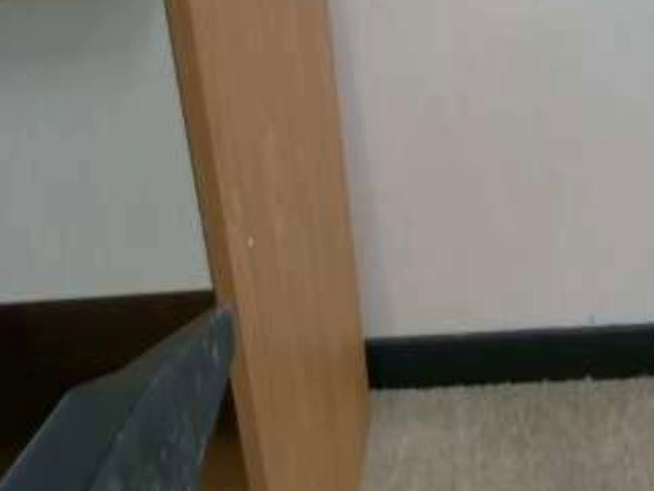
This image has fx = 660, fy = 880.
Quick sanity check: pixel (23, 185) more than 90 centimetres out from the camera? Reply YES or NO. NO.
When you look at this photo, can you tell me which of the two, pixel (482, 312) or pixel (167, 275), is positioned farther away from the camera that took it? Pixel (482, 312).
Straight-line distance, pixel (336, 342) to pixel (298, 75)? ~20.1 centimetres.
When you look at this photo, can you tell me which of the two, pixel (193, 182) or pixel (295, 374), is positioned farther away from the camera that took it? Pixel (295, 374).
